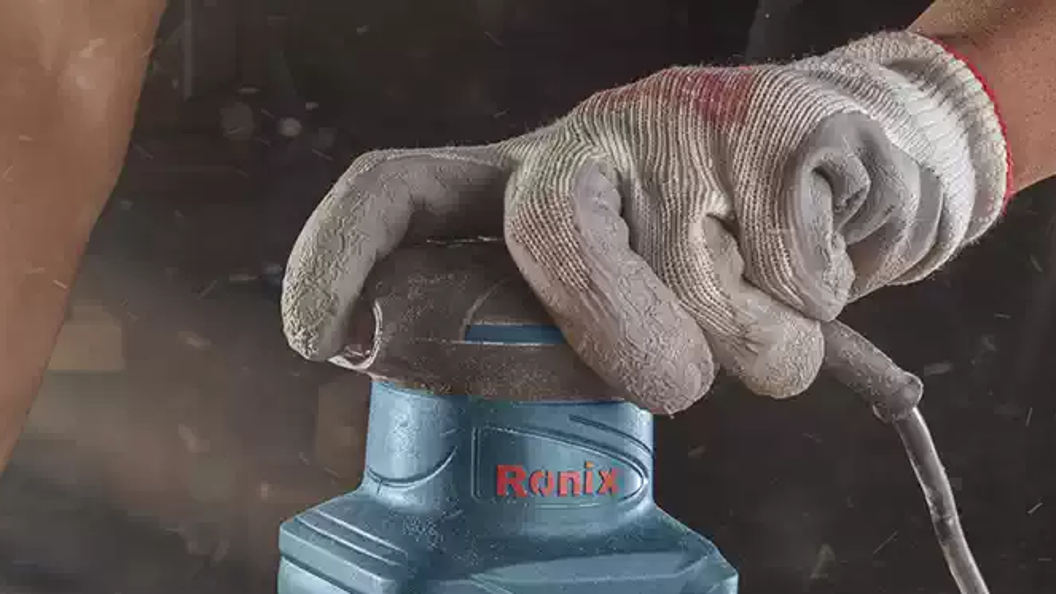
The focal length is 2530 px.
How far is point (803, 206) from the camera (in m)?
0.67
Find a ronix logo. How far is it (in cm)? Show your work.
Location: (556, 481)
Endpoints: (496, 481), (618, 481)
Span in the image = 618 - 496 = 122 px
Physical span ≈ 3.2 cm
Distance = focal length · physical span / span in the image = 2530 · 3.2 / 122 = 66.4 cm
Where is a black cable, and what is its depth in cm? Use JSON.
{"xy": [934, 481], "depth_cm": 74.8}
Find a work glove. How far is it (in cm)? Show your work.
Location: (690, 212)
Endpoints: (289, 276), (1009, 168)
Span in the image = √((1009 - 289)² + (276 - 168)²) = 728 px
Physical span ≈ 19.4 cm
Distance = focal length · physical span / span in the image = 2530 · 19.4 / 728 = 67.4 cm
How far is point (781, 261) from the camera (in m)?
0.67
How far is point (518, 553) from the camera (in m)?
0.65
